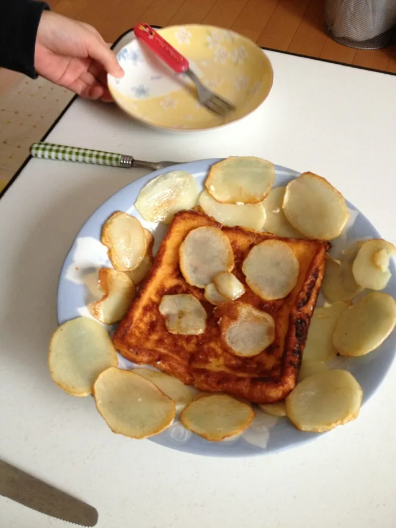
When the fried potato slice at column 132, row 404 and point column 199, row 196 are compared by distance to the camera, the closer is the fried potato slice at column 132, row 404.
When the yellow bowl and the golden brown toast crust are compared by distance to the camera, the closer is the golden brown toast crust.
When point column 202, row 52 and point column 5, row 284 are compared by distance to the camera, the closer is point column 5, row 284.
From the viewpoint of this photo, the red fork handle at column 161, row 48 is 58.2 cm away.
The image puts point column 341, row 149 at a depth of 54.4 cm.
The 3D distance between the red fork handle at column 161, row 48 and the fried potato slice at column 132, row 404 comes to 31.9 cm.
